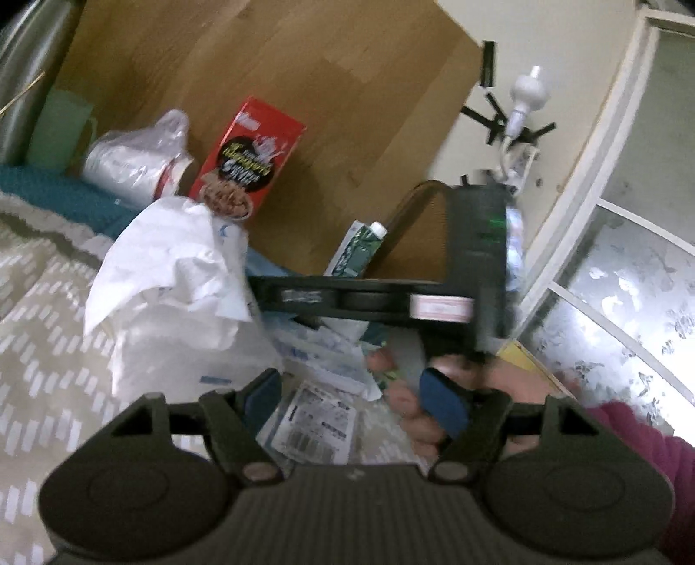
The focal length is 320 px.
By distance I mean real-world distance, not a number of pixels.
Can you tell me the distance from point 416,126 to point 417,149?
40 millimetres

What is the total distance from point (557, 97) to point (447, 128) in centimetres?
36.9

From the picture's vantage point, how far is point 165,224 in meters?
0.166

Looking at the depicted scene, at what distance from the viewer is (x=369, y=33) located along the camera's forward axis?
1.208ft

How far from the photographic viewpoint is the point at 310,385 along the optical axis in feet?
0.709

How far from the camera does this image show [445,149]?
52.3 centimetres

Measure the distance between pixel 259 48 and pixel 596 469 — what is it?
0.519 m

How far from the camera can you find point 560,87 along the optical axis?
0.532m

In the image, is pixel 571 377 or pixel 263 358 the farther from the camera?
pixel 571 377

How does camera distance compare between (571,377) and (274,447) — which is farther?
(571,377)

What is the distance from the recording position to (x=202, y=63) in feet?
1.048

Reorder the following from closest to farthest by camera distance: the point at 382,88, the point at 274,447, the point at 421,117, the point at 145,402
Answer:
1. the point at 145,402
2. the point at 274,447
3. the point at 382,88
4. the point at 421,117

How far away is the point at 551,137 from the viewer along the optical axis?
598mm

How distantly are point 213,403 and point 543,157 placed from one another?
2.644 feet

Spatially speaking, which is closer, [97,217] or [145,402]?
[145,402]

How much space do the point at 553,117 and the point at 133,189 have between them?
834 millimetres

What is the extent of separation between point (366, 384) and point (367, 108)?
1.319 feet

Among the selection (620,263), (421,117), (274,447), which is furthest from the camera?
(620,263)

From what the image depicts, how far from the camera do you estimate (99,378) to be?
0.397 feet

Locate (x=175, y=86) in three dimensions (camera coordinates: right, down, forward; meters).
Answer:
(-0.250, -0.295, 0.322)

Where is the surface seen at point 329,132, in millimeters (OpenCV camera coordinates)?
(-40, -250, 436)

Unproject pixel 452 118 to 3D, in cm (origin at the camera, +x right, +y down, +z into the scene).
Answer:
(16.8, -31.9, 48.7)

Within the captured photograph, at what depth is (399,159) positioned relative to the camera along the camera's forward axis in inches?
19.43
